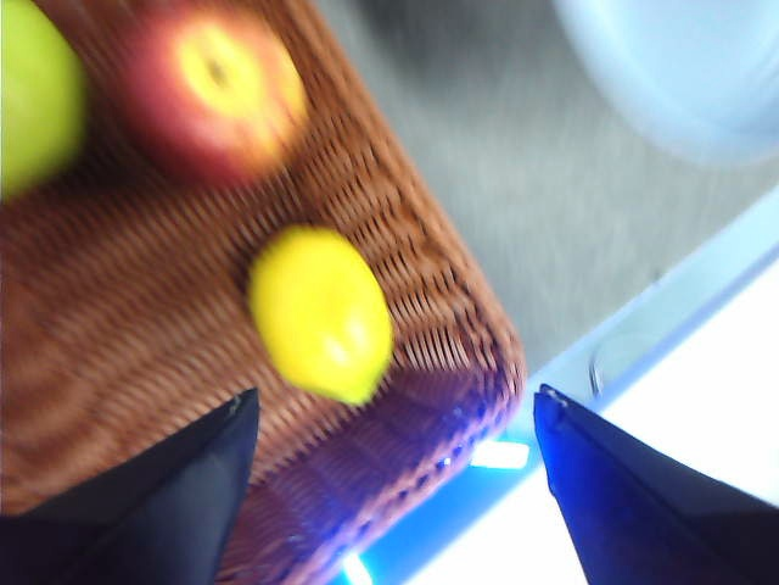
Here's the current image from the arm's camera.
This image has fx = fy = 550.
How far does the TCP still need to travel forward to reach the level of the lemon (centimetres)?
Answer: 9.3
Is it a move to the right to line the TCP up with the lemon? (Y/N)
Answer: N
